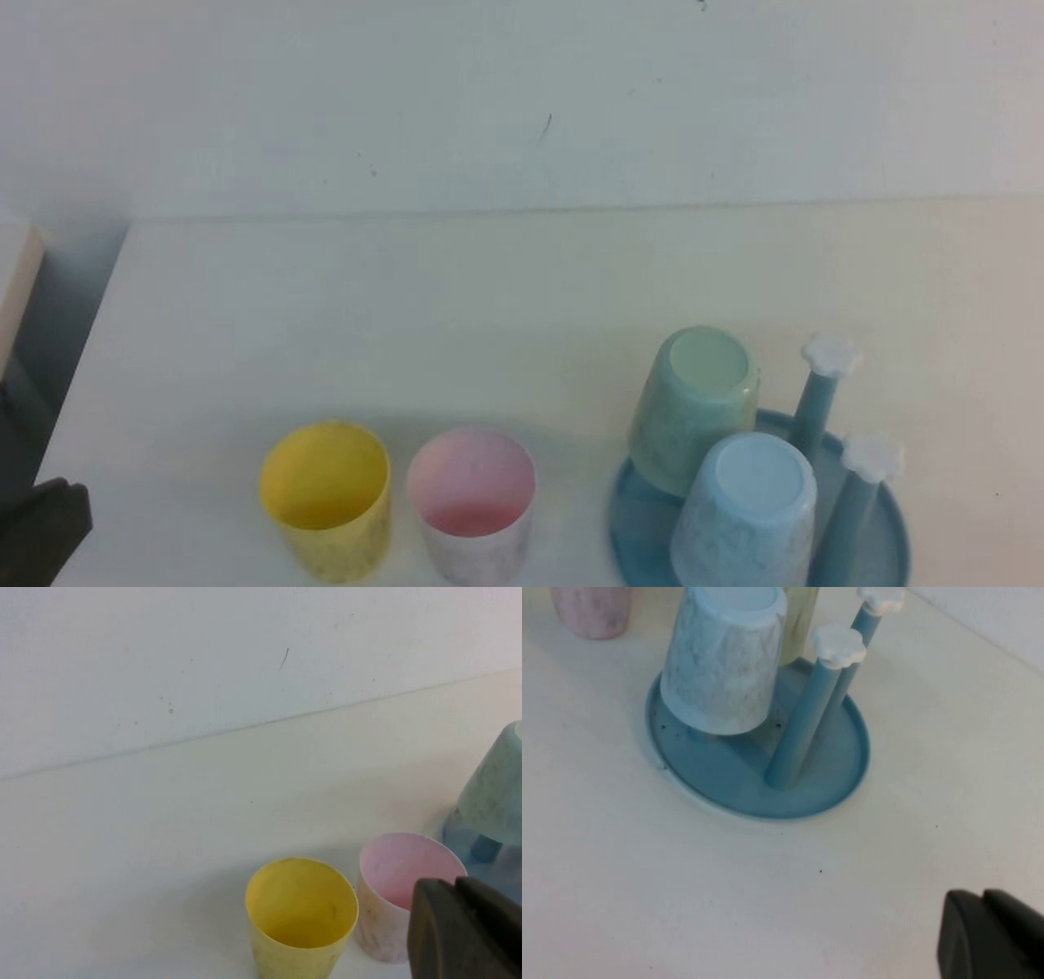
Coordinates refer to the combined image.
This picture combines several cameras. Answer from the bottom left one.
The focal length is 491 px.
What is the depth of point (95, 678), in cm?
53.4
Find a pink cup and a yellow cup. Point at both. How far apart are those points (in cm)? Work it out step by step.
Pink cup: at (404, 894), depth ≈ 42.5 cm
Yellow cup: at (302, 918), depth ≈ 41.5 cm
Difference across the image ≈ 9.0 cm
Depth difference = 42.5 − 41.5 = 1.0 cm
Straight-line distance = √(difference across the image² + depth difference²) = √(9.0² + 1.0²) = 9.1 cm
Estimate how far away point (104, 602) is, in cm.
48.8
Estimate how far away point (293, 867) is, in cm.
38.1
